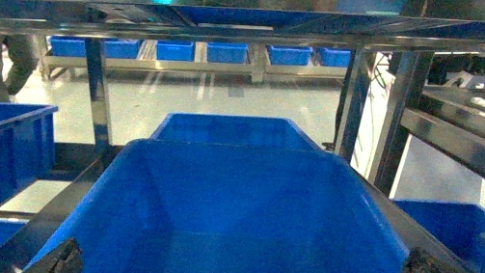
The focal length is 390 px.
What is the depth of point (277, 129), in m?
1.092
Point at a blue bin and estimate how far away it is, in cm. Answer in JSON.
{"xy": [256, 131], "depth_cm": 109.1}
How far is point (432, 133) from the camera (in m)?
0.834
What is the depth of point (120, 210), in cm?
51.8
